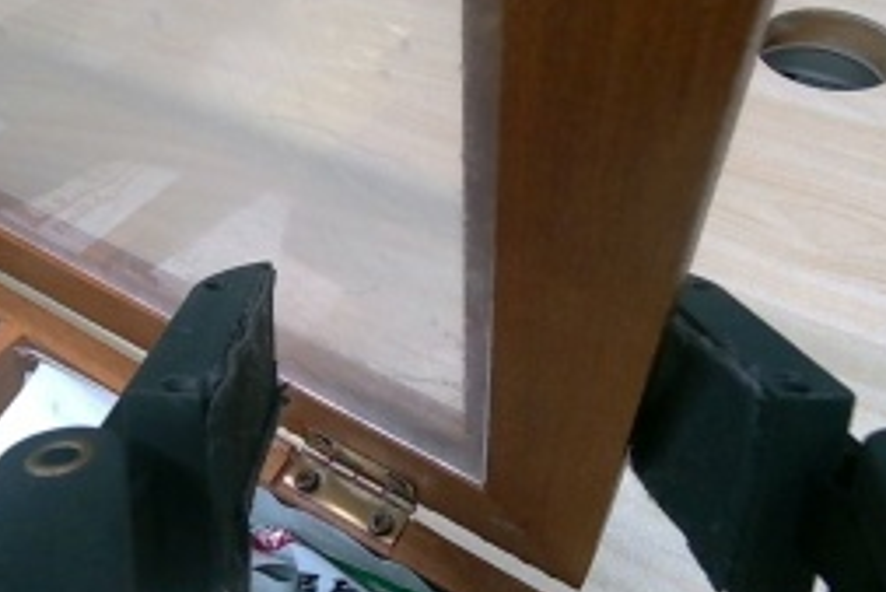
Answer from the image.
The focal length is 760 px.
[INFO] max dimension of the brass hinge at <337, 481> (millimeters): 24
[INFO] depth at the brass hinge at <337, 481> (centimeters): 13.8
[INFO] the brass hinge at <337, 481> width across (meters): 0.012
